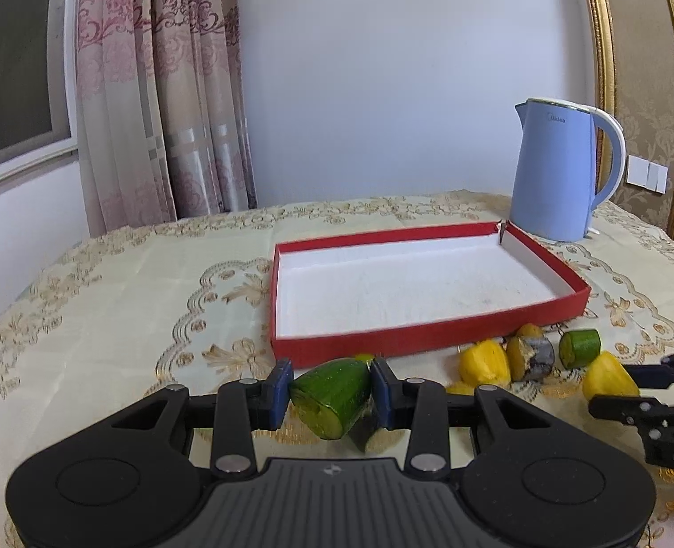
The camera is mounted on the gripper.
Is the gap between the camera and the spot at pixel x=298, y=34 smaller than 2200 millimeters? Format: JSON Answer: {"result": true}
Tell which is farther away: the spot at pixel x=338, y=337 or the spot at pixel x=436, y=182. Format: JSON Answer: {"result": "spot at pixel x=436, y=182"}
Let me check the distance from the spot at pixel x=109, y=240 to the spot at pixel x=298, y=34. I need it in mm. Format: JSON Answer: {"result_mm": 983}
Find the distance between the spot at pixel x=109, y=240 and the camera. I need it in mm. Format: JSON Answer: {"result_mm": 558}
Let me know the depth of the spot at pixel x=181, y=380. I need it in mm. Format: JSON Answer: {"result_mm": 247}
